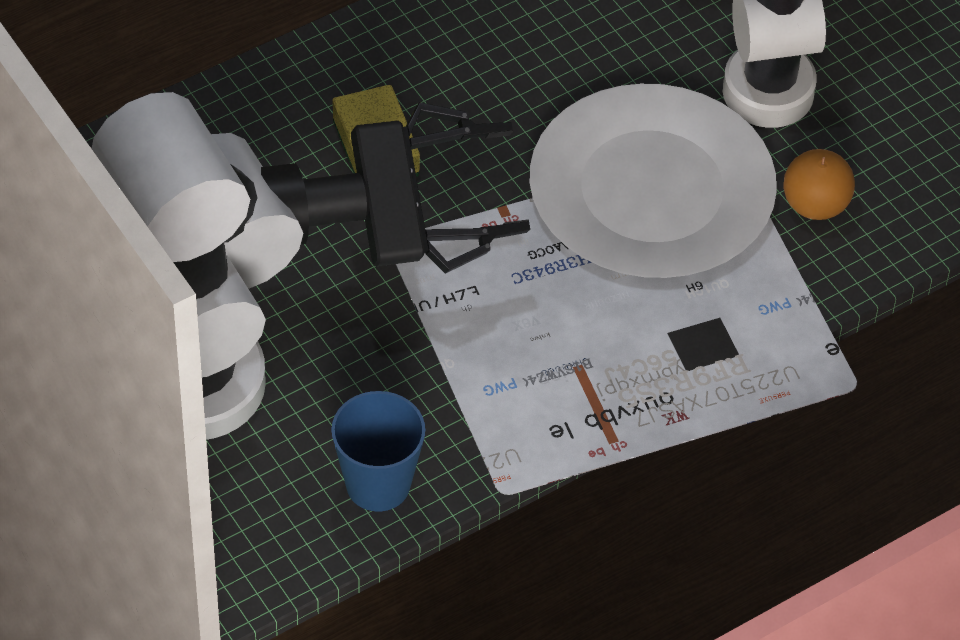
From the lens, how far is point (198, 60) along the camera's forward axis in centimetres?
450.2

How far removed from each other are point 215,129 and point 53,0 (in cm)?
117.8

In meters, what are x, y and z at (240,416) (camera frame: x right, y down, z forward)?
(-0.231, 0.093, 3.213)

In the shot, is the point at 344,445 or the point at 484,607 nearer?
the point at 344,445

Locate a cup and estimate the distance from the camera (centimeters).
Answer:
[378, 447], 319.8 centimeters

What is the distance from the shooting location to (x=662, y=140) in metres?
3.45

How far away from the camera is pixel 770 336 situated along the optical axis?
10.854 ft

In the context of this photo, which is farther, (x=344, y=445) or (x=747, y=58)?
(x=747, y=58)

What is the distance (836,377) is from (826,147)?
0.29 m

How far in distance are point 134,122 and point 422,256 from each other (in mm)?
382

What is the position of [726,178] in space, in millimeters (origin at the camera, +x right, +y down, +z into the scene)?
(253, -145, 3418)

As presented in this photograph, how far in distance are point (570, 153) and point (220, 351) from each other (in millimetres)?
491

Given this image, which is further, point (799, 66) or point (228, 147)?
point (799, 66)

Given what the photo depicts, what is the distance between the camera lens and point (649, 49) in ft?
11.57

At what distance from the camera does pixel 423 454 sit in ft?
10.55

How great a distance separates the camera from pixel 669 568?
404.9 centimetres

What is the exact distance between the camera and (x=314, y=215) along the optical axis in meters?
3.20

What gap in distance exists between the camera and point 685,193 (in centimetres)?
340.6
